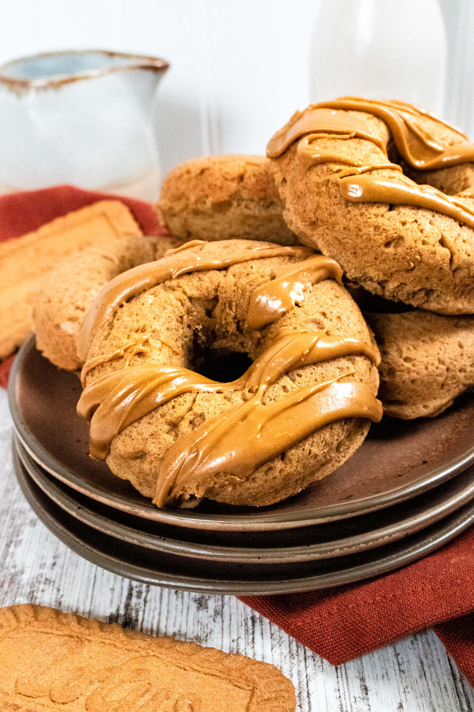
Prompt: Find the true width of the glazed donut located at <241, 411>.
Response: 0.08 meters

Prompt: Work out how far the glazed donut located at <241, 411> is from the camera's viewpoint.
Response: 0.24 meters

